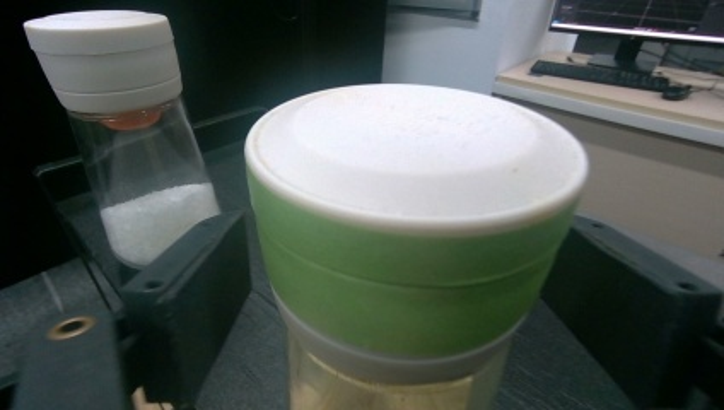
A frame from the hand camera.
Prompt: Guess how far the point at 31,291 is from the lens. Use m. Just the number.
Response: 1.368

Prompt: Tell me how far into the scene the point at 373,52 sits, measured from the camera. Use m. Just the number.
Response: 1.550

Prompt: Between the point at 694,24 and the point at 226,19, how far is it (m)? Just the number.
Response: 1.471

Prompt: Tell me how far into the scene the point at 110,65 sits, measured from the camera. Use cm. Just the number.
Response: 13.6

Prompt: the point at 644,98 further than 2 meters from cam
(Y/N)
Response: N

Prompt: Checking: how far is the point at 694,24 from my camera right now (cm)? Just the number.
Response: 115.1

